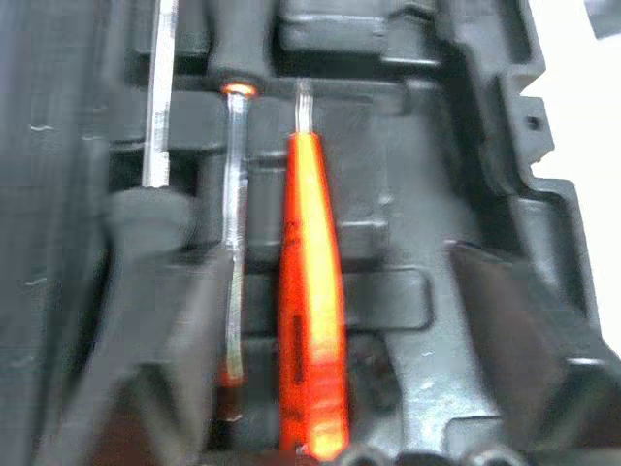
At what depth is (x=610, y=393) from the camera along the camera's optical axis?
0.059 m

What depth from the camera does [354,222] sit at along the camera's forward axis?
0.343 ft

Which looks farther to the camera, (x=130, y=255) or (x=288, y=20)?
(x=288, y=20)

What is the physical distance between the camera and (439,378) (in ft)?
0.365

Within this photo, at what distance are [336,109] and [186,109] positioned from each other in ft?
0.141

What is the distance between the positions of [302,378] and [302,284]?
0.90 inches

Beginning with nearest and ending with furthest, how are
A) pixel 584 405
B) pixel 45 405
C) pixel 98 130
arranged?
1. pixel 584 405
2. pixel 45 405
3. pixel 98 130

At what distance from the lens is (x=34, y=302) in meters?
0.088

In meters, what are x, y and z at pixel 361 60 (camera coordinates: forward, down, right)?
(0.128, -0.058, 0.017)

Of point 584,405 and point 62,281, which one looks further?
point 62,281

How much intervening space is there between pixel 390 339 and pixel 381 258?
24 mm

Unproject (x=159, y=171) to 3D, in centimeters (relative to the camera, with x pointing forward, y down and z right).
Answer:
(10.3, -1.7, -4.1)

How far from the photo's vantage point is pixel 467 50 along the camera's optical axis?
0.125 m

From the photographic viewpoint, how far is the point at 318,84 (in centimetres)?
13.1

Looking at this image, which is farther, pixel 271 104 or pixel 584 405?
pixel 271 104

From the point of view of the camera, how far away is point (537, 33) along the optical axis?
0.122m

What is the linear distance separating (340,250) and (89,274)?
0.063m

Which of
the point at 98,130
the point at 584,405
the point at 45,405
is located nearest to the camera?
the point at 584,405

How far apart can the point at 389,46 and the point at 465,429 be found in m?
0.123

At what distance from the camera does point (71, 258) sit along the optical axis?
3.61 inches

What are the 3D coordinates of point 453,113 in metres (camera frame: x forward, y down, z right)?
(0.132, -0.042, 0.050)

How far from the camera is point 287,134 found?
11.0 cm

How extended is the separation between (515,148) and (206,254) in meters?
0.092
